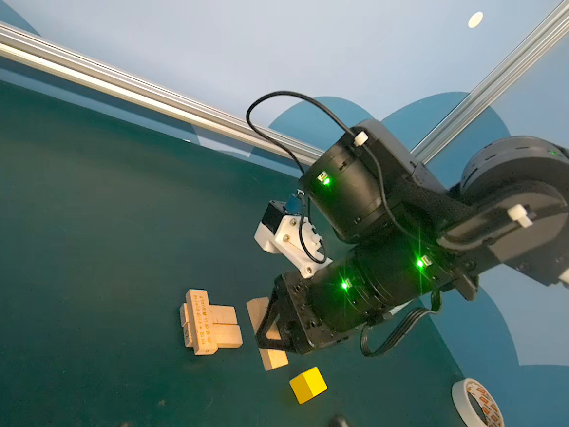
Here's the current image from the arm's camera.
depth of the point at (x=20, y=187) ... 14 inches
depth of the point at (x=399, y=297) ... 9 inches
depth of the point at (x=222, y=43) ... 23 inches
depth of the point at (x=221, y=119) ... 24 inches
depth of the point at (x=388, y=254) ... 9 inches
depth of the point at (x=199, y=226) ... 20 inches
